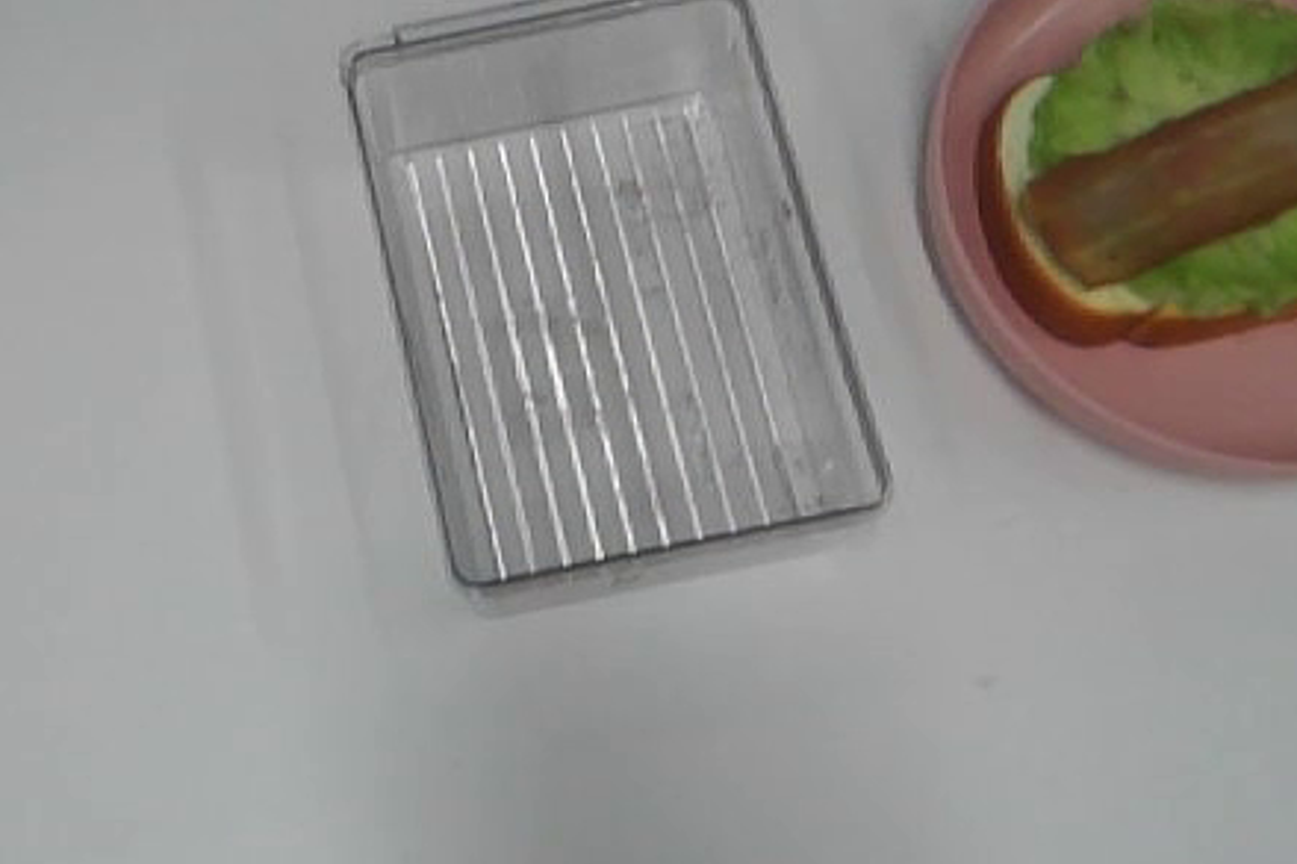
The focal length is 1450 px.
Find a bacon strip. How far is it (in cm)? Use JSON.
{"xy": [1121, 210], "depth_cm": 46.5}
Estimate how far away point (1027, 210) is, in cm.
46.8
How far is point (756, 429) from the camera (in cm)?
48.4
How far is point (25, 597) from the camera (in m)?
0.477
